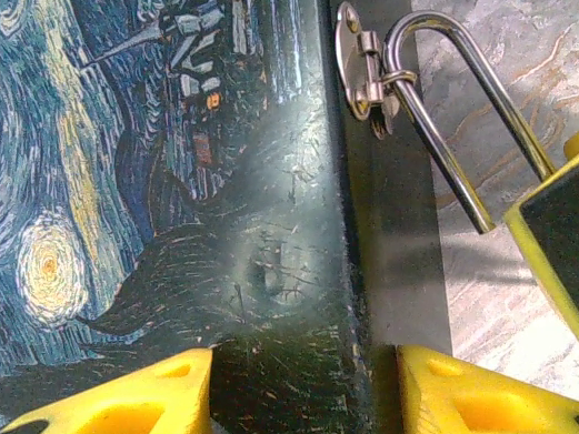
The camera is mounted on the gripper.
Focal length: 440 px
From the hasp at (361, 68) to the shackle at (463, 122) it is 0.07 metres.
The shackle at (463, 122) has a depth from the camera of 0.14 metres.
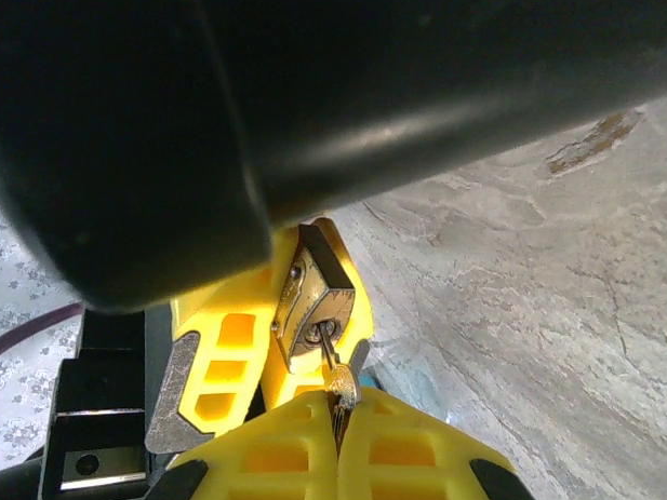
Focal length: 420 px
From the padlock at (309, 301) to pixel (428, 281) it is 0.10 metres.
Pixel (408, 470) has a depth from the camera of 0.06 metres.
